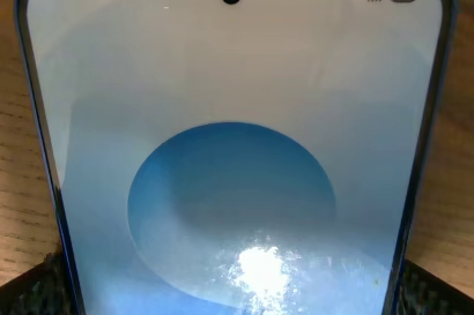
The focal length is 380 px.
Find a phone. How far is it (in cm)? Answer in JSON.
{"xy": [235, 76], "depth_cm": 6.7}
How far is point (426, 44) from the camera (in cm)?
6.5
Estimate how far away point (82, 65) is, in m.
0.07
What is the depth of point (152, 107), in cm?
7.0
